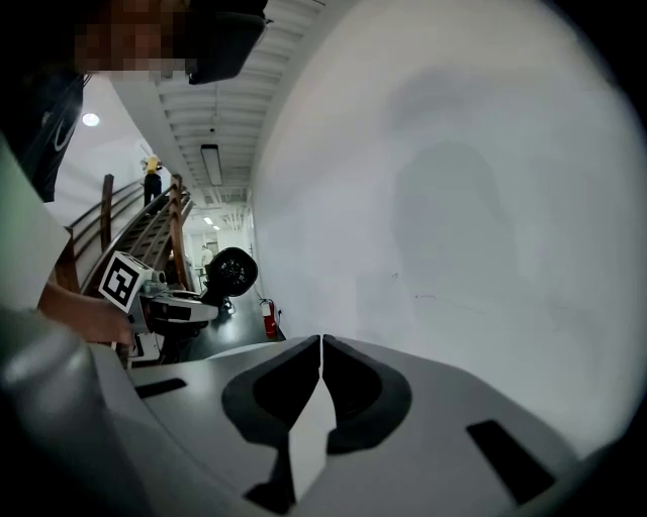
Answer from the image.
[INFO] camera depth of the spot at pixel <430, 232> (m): 0.27
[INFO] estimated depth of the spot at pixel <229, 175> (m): 2.57
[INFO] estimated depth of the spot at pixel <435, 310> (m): 0.28
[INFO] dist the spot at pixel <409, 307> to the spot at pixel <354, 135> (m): 0.51
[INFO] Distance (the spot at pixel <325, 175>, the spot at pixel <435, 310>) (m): 0.57
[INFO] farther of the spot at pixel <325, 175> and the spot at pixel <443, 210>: spot at pixel <325, 175>
